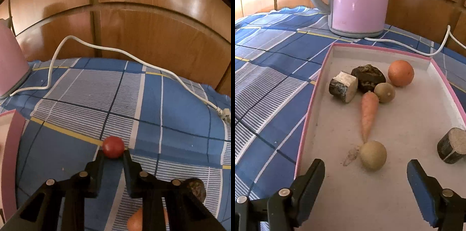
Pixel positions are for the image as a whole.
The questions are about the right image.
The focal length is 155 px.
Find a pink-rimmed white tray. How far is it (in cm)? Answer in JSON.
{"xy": [449, 88], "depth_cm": 20.7}
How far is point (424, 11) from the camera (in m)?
0.36
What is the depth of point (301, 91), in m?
0.20
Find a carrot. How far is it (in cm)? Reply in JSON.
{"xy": [368, 113], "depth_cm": 16.6}
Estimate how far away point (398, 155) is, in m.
0.16
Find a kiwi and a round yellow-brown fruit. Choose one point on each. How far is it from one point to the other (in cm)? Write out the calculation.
Kiwi: pixel (385, 93), depth ≈ 18.3 cm
Round yellow-brown fruit: pixel (373, 155), depth ≈ 12.9 cm
Difference across the image ≈ 6.4 cm
Depth difference = 18.3 - 12.9 = 5.4 cm
Total distance = √(difference across the image² + depth difference²) = √(6.4² + 5.4²) = 8.4 cm
